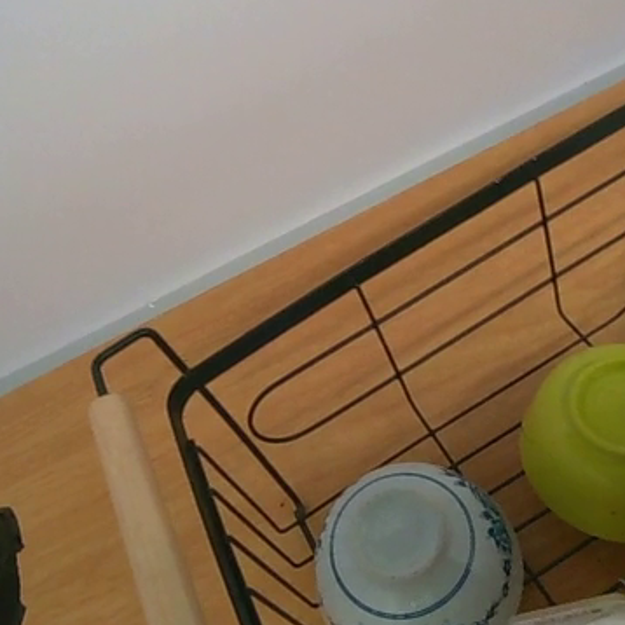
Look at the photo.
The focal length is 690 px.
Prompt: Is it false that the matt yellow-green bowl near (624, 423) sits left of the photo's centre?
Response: yes

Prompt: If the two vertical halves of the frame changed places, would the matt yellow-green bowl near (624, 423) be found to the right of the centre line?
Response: no

